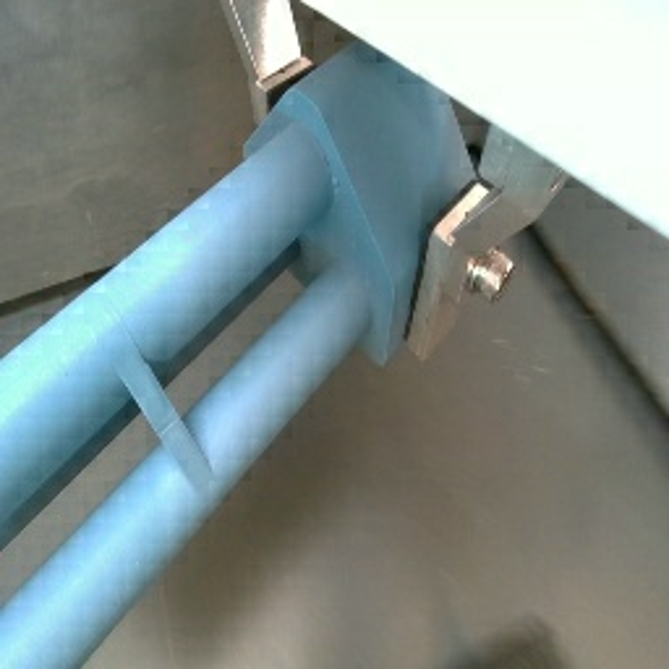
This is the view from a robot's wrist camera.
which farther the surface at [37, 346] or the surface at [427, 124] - the surface at [427, 124]
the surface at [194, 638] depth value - 166 mm
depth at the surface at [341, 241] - 125 mm
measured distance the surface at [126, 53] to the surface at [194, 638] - 224 mm
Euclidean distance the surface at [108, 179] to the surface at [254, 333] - 106 mm
